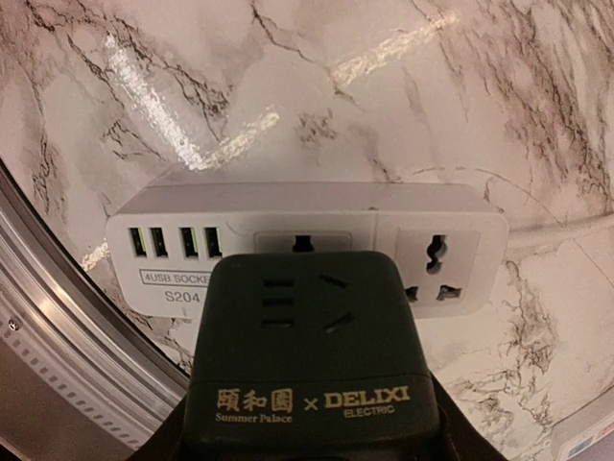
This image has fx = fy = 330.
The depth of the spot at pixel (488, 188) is 5.3 in.
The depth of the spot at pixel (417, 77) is 4.6 in.
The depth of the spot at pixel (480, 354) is 7.1 in.
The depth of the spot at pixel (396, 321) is 3.0 in.
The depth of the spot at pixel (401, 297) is 3.3 in.
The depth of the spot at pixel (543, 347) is 7.2 in.
